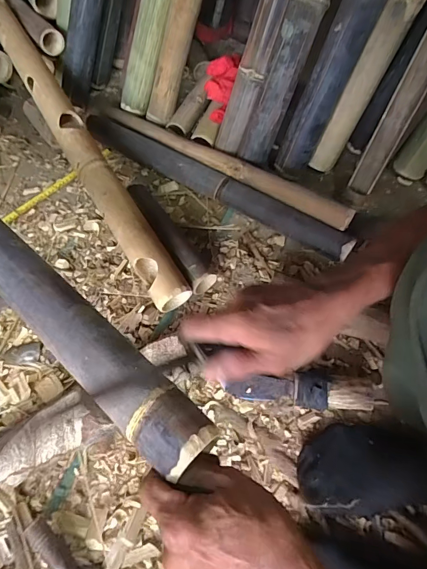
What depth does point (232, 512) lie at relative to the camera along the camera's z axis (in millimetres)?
278

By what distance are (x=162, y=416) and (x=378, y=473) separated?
34.5cm

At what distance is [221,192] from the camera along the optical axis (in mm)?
742

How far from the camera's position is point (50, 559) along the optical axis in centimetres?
46.4

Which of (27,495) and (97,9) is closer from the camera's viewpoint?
(27,495)

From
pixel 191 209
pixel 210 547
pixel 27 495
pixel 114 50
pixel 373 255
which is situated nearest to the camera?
pixel 210 547

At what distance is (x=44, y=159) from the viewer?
32.98 inches

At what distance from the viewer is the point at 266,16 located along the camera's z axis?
65.4 centimetres

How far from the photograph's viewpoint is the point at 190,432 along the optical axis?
0.306m

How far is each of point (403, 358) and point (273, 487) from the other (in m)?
0.285

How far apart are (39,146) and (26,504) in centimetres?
73.7

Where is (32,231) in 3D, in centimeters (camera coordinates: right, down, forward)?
(-36.8, -10.9, 73.7)

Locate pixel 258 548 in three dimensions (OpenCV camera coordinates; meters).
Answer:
(0.030, 0.181, 0.272)

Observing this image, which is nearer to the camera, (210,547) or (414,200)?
(210,547)

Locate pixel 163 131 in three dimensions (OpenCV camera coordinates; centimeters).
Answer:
(-11.3, -34.6, 81.5)

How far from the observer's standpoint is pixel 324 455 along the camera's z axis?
0.532 metres

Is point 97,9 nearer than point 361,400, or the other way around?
point 361,400

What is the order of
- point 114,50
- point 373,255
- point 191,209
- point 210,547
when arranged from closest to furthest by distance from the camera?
point 210,547 < point 373,255 < point 191,209 < point 114,50

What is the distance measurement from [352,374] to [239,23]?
1.120 meters

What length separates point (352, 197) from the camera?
763mm

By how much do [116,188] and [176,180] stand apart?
0.168 metres

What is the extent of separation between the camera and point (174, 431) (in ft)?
1.006

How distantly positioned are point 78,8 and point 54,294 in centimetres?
72.2
